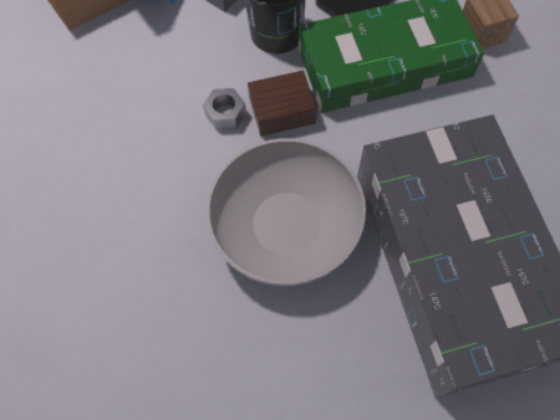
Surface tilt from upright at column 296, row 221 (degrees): 90 deg
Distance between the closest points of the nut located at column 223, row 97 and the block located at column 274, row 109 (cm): 0.7 centimeters
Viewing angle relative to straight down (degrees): 24 deg
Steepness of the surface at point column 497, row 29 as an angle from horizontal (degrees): 89 deg
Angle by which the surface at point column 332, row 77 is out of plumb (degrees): 90 deg
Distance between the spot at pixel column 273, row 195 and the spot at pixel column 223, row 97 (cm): 12.4 centimeters
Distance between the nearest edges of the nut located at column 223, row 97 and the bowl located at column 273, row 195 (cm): 5.1 centimeters
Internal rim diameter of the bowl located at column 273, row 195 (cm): 14.2 centimeters
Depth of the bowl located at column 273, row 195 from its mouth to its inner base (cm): 3.8 centimeters
